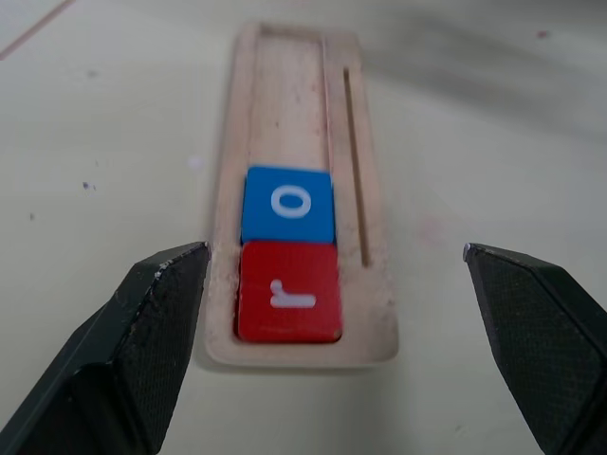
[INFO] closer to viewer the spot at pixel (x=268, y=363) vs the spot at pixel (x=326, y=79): the spot at pixel (x=268, y=363)
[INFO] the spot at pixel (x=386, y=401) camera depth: 10.7 centimetres
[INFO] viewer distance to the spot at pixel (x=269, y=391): 10.3 centimetres
